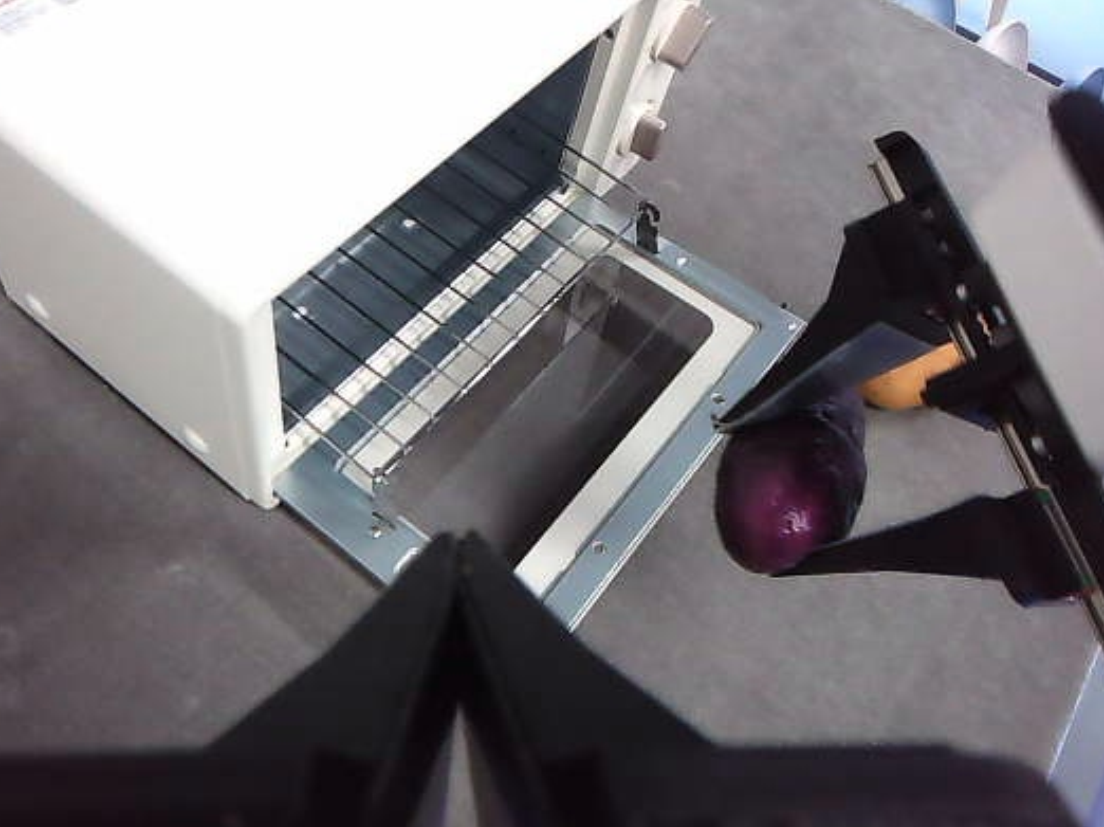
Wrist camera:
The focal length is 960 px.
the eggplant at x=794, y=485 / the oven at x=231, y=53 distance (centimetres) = 29
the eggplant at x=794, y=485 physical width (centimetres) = 5
